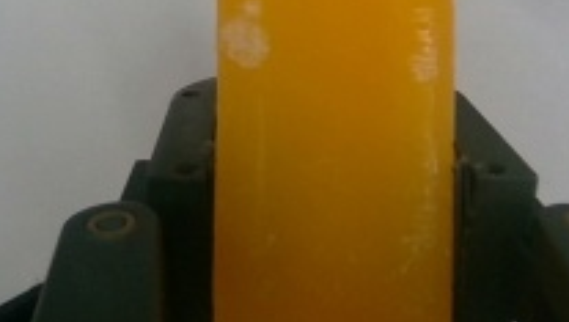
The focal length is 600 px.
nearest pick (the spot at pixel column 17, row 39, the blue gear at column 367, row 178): Blue gear not found
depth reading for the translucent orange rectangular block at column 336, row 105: 3.0 inches
